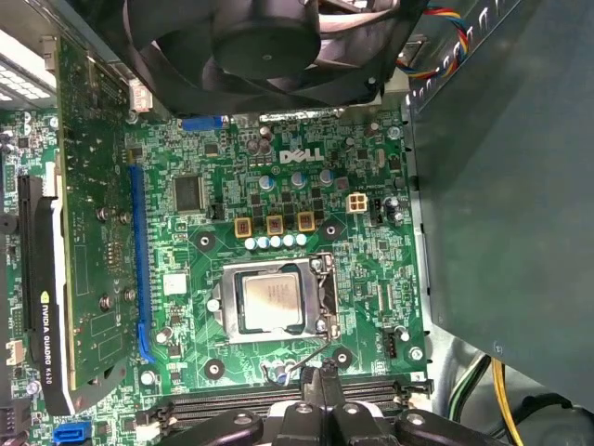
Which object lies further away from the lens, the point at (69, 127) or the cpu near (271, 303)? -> the cpu near (271, 303)
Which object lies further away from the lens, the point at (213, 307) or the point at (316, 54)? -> the point at (213, 307)
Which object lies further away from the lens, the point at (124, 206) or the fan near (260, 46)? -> the point at (124, 206)
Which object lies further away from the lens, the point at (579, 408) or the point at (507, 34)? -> the point at (579, 408)
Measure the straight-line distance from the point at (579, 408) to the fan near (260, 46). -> approx. 27 cm
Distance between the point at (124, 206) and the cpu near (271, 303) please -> approx. 10 cm
